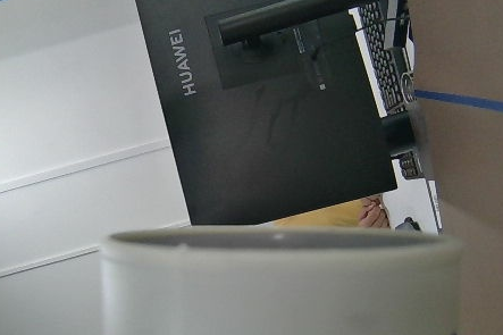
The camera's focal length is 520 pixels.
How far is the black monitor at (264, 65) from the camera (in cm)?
79.4
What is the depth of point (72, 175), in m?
2.638
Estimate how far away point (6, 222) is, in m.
2.680
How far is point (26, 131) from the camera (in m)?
2.568
